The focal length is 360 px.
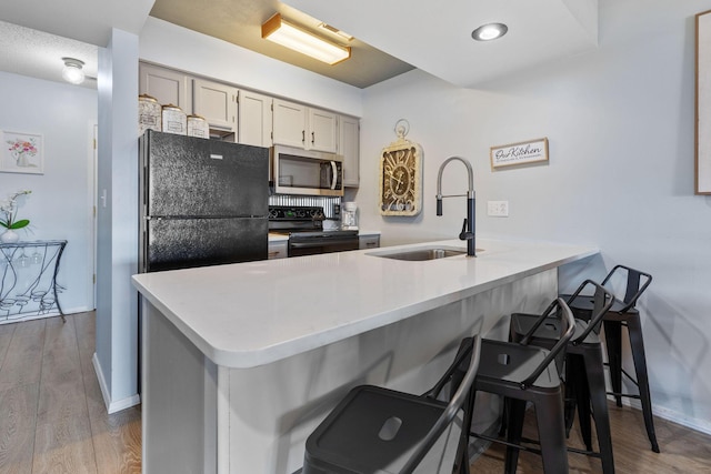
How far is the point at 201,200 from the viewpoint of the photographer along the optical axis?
2.10 metres

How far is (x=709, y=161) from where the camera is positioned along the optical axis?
5.77ft

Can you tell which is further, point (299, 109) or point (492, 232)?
point (299, 109)

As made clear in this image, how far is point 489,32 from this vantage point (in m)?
1.96

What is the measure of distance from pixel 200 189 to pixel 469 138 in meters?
2.03

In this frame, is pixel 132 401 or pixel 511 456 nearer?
pixel 511 456

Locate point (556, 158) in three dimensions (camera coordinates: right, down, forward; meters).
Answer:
(1.33, -0.52, 2.36)

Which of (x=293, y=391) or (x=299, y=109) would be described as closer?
(x=293, y=391)

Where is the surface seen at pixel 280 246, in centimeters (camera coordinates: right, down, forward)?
(-59, 8, 282)

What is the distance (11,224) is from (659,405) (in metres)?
5.18

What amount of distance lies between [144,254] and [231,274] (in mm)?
1084

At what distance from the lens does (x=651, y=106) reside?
1.97 m

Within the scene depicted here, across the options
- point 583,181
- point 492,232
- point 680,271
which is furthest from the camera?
point 492,232

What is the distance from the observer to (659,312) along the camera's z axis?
1.97 metres

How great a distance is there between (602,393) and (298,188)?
2.58m

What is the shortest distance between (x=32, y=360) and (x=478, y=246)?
3254 millimetres

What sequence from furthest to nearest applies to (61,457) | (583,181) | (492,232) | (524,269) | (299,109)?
(299,109) > (492,232) > (583,181) > (61,457) > (524,269)

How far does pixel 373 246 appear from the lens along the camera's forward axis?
3600 millimetres

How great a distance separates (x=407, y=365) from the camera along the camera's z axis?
4.01ft

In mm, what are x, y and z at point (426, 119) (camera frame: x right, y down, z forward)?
(626, -1046, 3162)

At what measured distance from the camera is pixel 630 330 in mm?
1743

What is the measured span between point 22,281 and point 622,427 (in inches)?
195

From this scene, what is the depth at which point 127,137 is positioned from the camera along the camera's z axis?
201 cm
